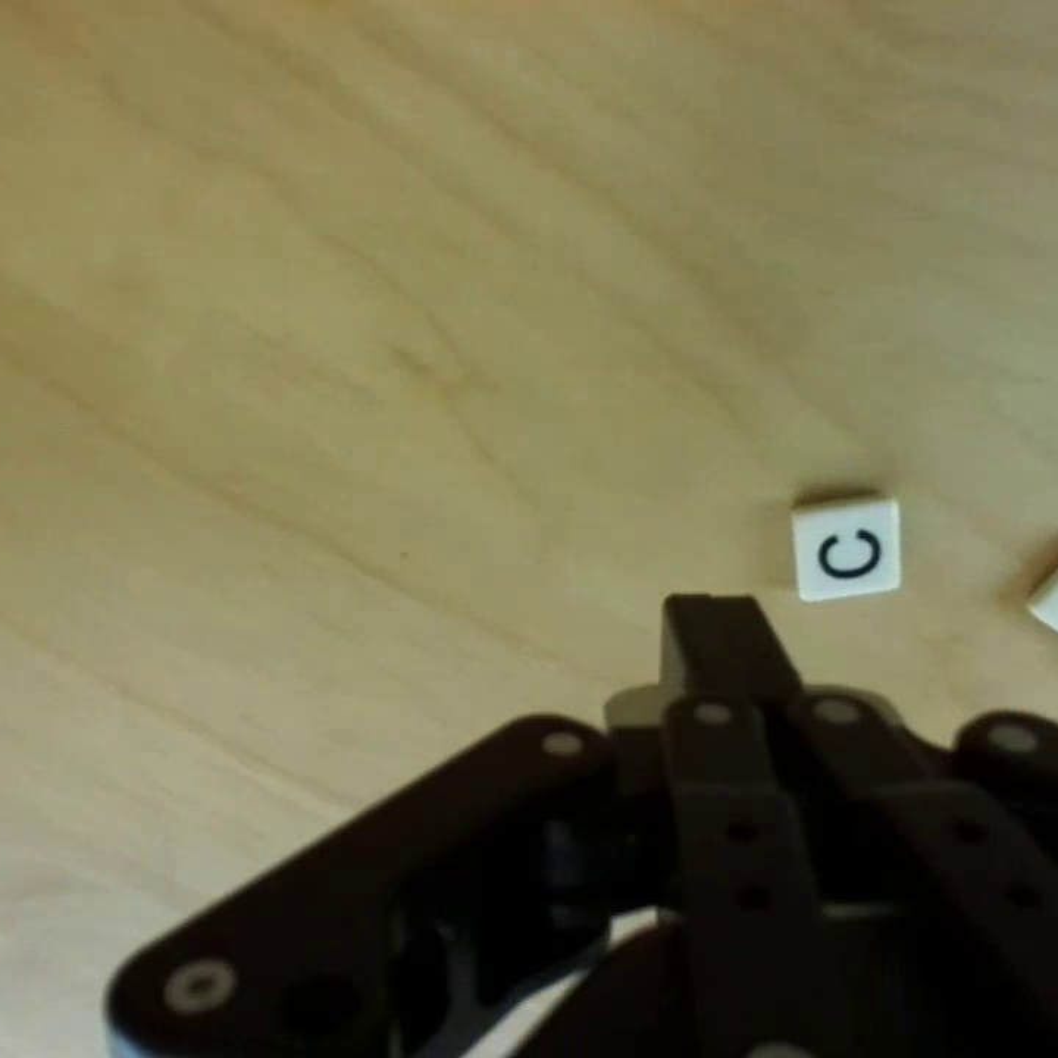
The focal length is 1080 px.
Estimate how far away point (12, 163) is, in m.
0.178
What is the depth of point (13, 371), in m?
0.193
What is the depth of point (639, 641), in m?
0.212
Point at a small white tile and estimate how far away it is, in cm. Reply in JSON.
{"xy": [847, 534], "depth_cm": 20.0}
